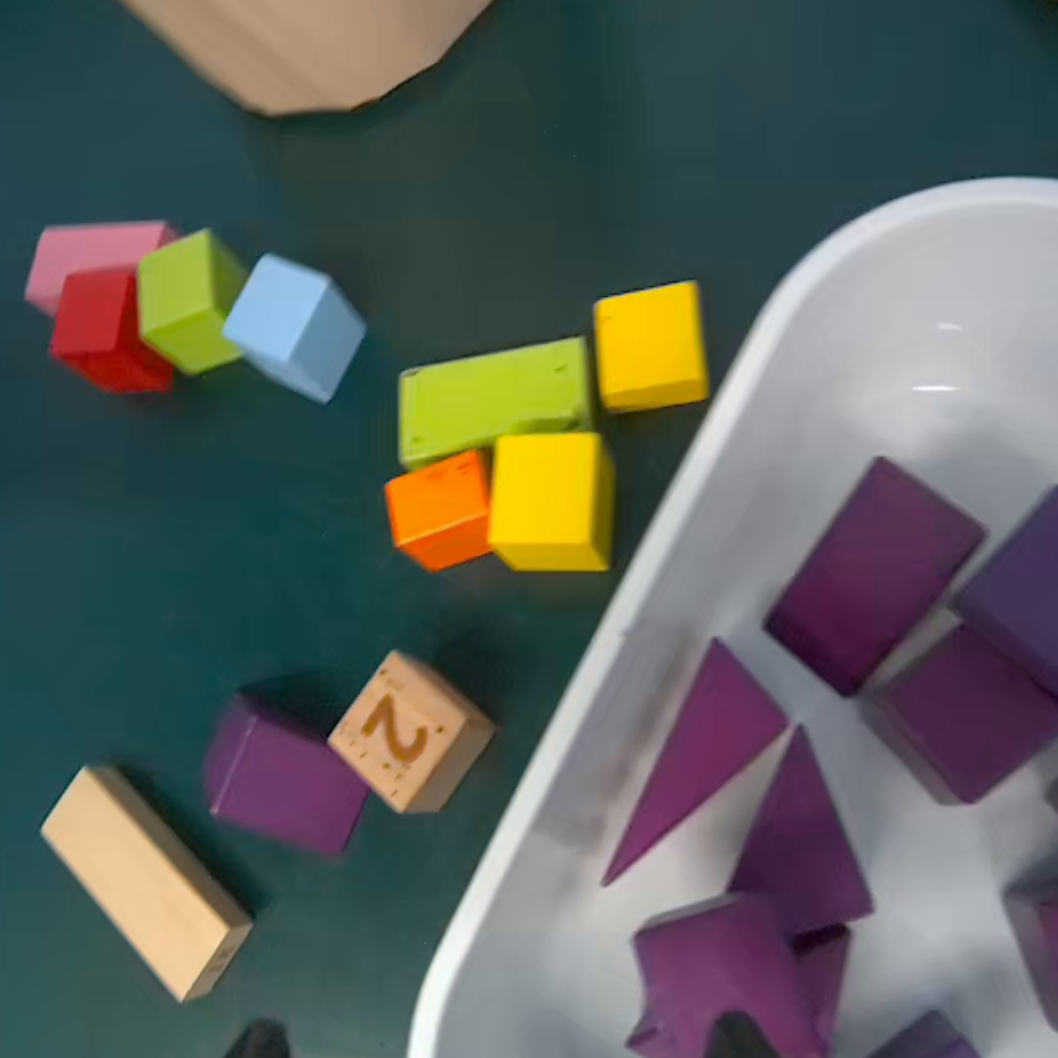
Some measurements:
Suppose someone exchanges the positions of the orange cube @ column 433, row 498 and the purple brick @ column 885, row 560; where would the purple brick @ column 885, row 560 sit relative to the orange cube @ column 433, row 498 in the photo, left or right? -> left
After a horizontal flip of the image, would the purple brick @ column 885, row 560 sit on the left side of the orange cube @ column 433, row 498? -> yes
